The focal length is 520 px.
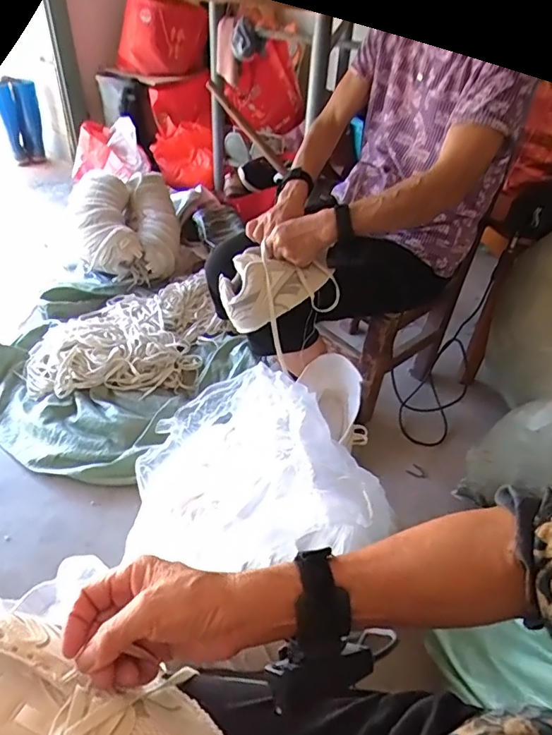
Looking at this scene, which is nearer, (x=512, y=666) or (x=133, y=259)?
(x=512, y=666)

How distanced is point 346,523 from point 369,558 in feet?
0.94

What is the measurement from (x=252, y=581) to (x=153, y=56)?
1836mm

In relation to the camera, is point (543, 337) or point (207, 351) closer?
point (543, 337)

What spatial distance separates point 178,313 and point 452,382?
62.4 centimetres

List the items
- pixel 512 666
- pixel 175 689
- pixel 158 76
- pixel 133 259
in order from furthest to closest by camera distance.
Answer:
pixel 158 76, pixel 133 259, pixel 512 666, pixel 175 689

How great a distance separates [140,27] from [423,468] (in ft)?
5.54

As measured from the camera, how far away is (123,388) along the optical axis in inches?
42.67

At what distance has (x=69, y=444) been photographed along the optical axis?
0.99m

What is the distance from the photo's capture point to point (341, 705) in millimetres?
373

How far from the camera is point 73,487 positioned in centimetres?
95.1

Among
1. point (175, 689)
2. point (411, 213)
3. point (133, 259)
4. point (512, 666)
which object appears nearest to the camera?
point (175, 689)

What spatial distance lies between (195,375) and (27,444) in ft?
1.16

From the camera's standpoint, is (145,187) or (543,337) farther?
(145,187)

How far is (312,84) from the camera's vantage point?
3.684 ft

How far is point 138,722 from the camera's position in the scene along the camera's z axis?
0.32 meters

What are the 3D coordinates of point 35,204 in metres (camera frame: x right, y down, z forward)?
(-0.797, -0.542, 1.707)

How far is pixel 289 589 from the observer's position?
327 millimetres

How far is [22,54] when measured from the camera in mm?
1811

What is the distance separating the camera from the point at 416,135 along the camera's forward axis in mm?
702

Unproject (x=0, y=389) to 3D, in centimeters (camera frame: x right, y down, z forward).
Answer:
(-58.3, 4.6, 108.9)

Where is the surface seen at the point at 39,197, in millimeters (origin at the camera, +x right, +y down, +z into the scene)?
(-801, -574, 1742)

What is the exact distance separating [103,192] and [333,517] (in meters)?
1.10
